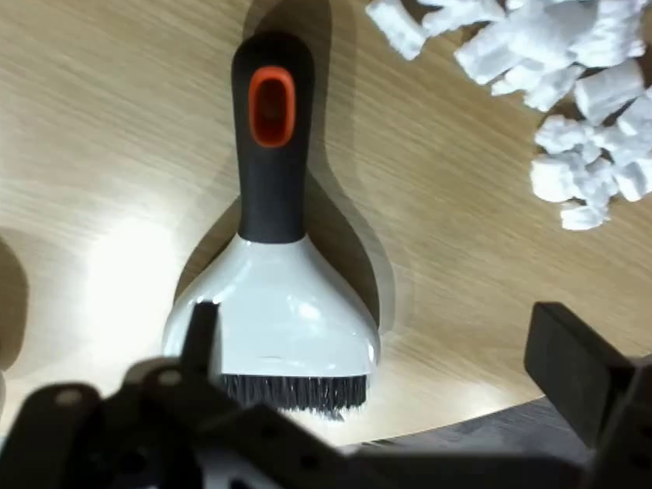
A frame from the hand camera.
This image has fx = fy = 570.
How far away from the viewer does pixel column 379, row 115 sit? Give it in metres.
Roughly 0.284 m.

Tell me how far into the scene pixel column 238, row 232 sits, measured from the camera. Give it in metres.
Around 0.300 m.

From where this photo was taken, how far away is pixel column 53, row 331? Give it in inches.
About 15.3 in from the camera.

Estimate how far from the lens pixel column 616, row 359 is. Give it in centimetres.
Looks like 13.4 cm.

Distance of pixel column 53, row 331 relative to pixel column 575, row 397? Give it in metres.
The distance is about 0.355 m.

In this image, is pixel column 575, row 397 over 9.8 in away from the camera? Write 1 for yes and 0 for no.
0

